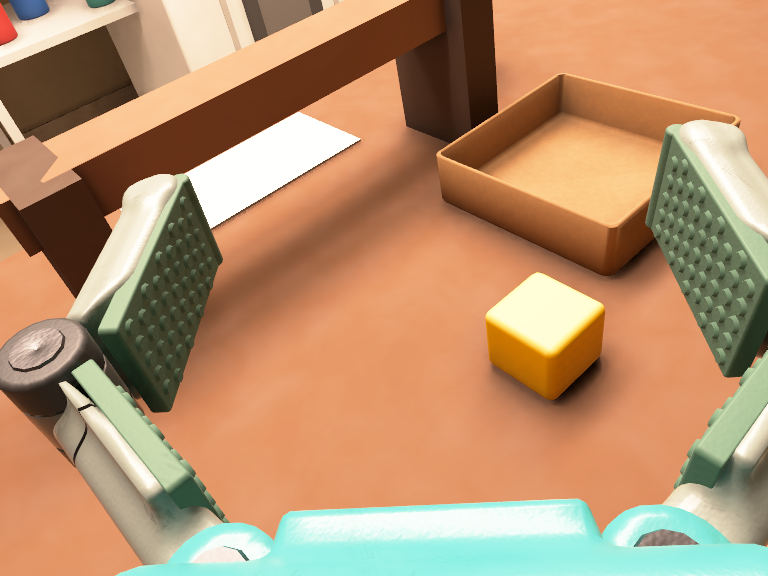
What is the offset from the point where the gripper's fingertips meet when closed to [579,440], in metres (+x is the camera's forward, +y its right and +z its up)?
(0.240, 0.109, -0.112)

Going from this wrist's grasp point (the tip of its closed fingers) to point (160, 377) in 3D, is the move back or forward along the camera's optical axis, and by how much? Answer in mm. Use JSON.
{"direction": "back", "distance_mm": 23}

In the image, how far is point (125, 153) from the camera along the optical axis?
417 millimetres

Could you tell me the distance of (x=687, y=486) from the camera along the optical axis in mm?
78

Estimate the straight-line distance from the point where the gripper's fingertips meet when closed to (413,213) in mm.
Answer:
439

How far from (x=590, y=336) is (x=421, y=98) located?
354 mm

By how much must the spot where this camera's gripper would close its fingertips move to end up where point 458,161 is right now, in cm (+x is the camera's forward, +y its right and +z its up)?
(43.2, 5.9, 9.5)

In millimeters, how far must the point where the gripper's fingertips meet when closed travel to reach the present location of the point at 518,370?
287

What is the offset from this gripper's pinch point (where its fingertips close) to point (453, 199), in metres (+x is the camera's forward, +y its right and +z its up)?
(0.424, 0.054, 0.060)

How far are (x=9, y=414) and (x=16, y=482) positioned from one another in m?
0.07

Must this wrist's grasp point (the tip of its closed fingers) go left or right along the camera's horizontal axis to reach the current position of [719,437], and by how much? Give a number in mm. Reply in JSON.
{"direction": "right", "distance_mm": 32}

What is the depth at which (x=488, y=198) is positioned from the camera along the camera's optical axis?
0.52 meters

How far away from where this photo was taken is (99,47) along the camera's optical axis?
253.6 cm

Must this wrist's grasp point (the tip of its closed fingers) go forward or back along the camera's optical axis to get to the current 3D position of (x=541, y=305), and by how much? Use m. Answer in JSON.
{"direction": "forward", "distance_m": 0.257}

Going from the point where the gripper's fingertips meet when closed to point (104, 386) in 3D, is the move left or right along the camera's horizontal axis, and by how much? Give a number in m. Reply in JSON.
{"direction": "left", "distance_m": 0.050}

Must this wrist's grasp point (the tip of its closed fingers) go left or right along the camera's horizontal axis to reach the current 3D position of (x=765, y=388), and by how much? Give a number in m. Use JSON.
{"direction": "right", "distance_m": 0.039}

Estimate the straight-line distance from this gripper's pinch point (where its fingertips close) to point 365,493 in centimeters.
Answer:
27.9

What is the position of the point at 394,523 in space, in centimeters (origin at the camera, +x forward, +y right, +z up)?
(6.3, 0.1, -2.4)

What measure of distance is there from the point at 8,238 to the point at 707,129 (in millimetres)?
2440

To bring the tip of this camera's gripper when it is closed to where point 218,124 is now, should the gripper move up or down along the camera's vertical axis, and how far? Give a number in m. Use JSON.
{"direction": "up", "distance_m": 0.099}
